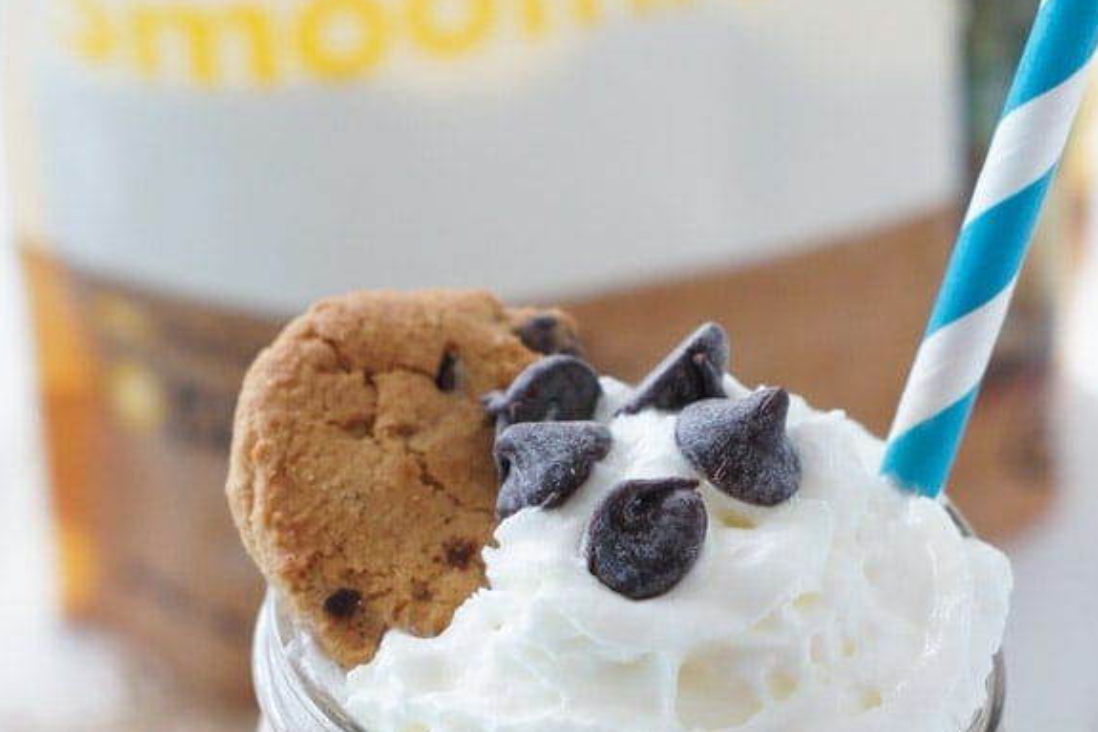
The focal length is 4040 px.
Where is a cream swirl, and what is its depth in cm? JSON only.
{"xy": [711, 652], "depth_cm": 37.1}
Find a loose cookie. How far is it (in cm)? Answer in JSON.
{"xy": [380, 457], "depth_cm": 38.9}
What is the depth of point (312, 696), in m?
0.386
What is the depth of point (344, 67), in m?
0.539
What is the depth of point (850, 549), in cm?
38.0
